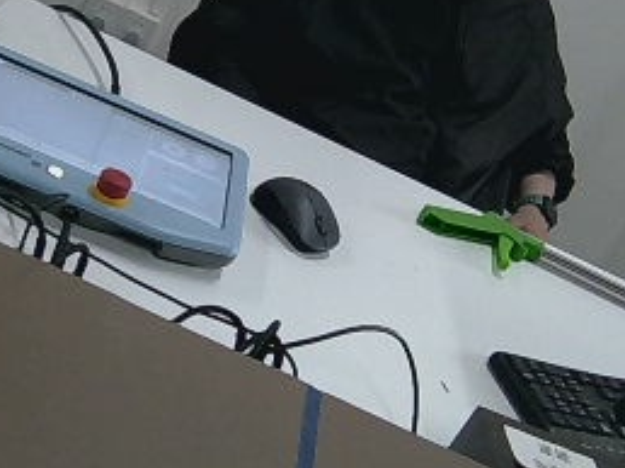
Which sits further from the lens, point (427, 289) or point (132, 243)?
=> point (427, 289)
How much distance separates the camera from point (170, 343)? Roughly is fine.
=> 68 centimetres
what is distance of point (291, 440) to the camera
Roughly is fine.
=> 66 centimetres
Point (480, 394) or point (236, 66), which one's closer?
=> point (480, 394)
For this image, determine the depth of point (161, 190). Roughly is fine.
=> 100 centimetres
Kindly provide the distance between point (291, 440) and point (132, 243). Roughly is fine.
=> 34 centimetres
